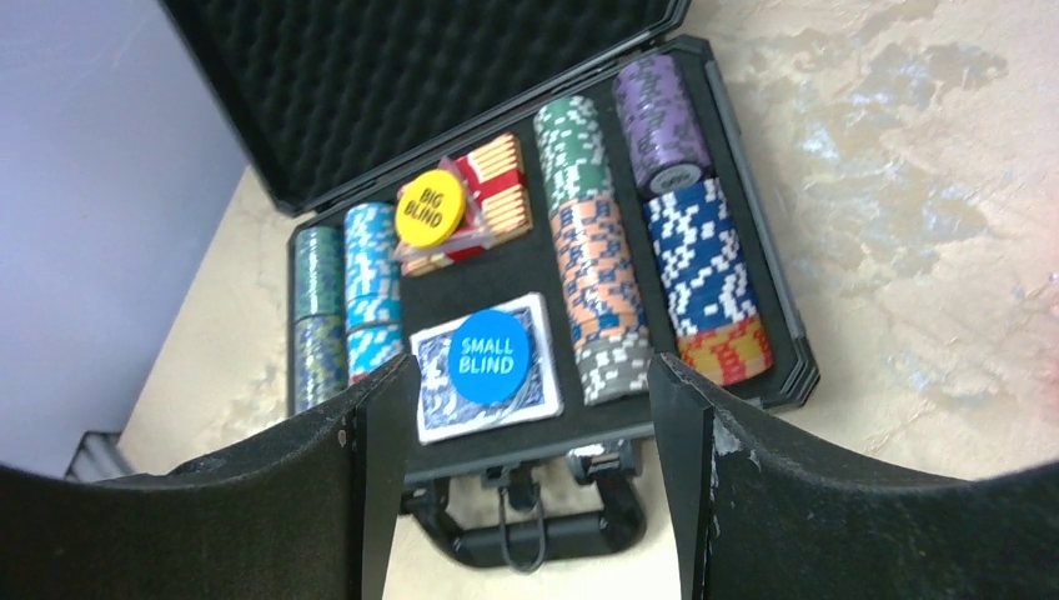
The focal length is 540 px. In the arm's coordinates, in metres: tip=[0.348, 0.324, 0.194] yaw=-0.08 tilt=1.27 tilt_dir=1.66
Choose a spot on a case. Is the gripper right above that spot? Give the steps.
Case: pixel (365, 88)
Going straight down, the gripper lands at: (691, 428)
Gap right in the picture ~ -0.190 m
Gap up in the picture ~ 0.243 m
Picture right, in the arm's axes = (cos(yaw), sin(yaw)) = (cos(-0.08), sin(-0.08)) = (0.997, -0.080)
Picture up, in the arm's axes = (-sin(yaw), cos(yaw)) = (0.080, 0.997)
Move = gap right * picture right + gap up * picture up = -0.190 * (0.997, -0.080) + 0.243 * (0.080, 0.997) = (-0.170, 0.257) m
New position = tip + move = (0.348, 0.324) + (-0.170, 0.257) = (0.178, 0.581) m
Length of the move = sqrt((-0.170)**2 + 0.257**2) = 0.308 m
Lined up (within 0.02 m)? 0.308 >= 0.02, so no
